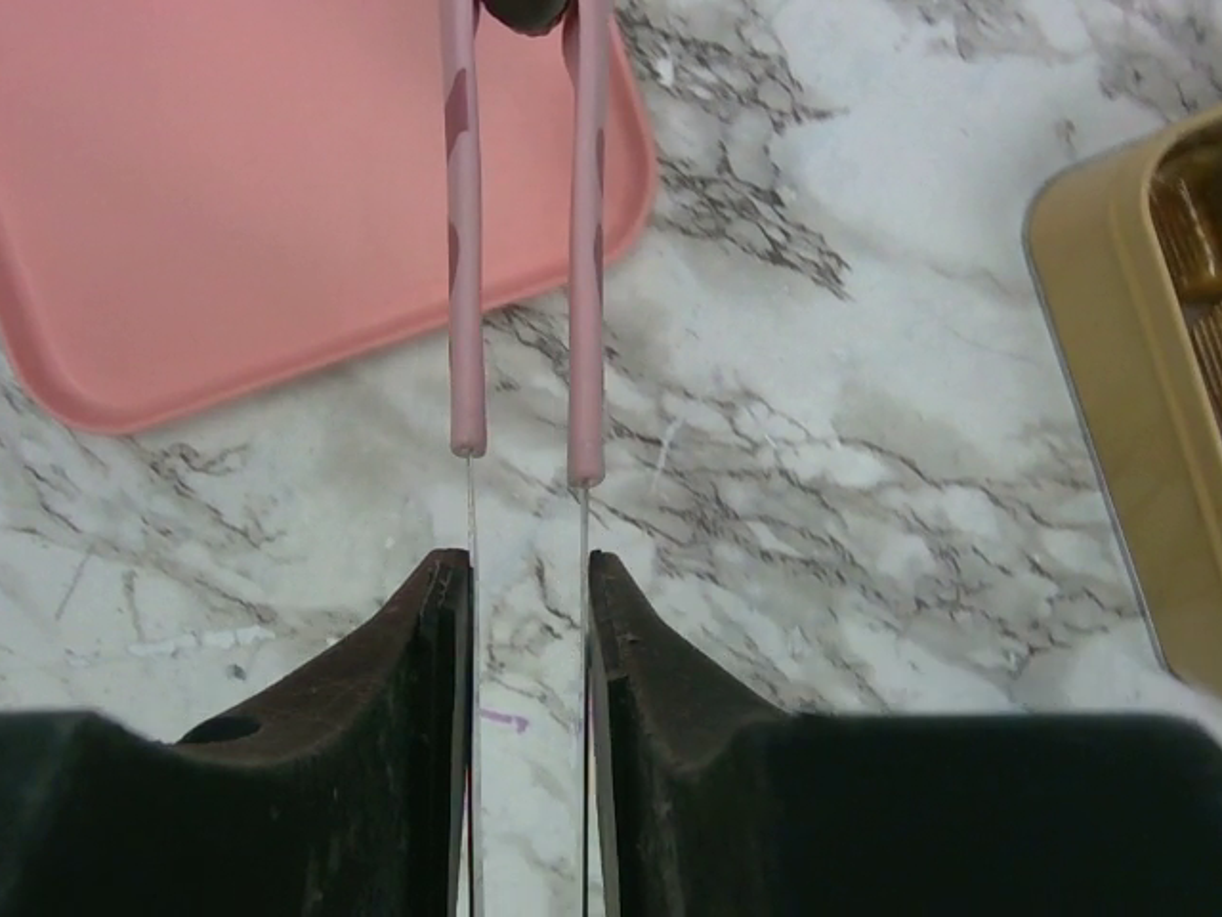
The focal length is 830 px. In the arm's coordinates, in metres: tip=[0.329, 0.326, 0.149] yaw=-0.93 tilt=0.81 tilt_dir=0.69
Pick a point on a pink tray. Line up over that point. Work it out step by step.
Pink tray: at (188, 148)
Where the gripper would land: (567, 493)
Offset right in the picture ≈ -0.123 m
Offset up in the picture ≈ 0.116 m
Picture right, in the arm's axes = (cos(yaw), sin(yaw)) = (cos(-0.93), sin(-0.93)) = (0.598, -0.802)
Picture up, in the arm's axes = (-sin(yaw), cos(yaw)) = (0.802, 0.598)
Move = offset right × picture right + offset up × picture up = -0.123 × (0.598, -0.802) + 0.116 × (0.802, 0.598) = (0.019, 0.168) m
Goal = tip + move = (0.329, 0.326) + (0.019, 0.168) = (0.348, 0.494) m
Distance to move = √(0.019² + 0.168²) = 0.169 m
Lined up before moving (within 0.02 m)? 0.169 ≥ 0.02, so no
